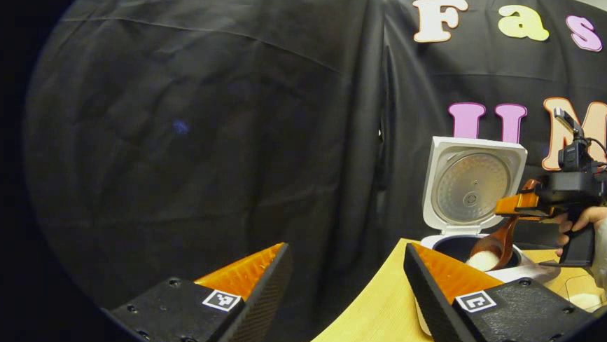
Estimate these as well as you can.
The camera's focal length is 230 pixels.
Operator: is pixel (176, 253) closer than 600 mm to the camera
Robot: Yes.
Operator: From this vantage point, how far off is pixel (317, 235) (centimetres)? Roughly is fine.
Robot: 63 cm.
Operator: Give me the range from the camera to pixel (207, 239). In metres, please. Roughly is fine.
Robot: 0.38 m.
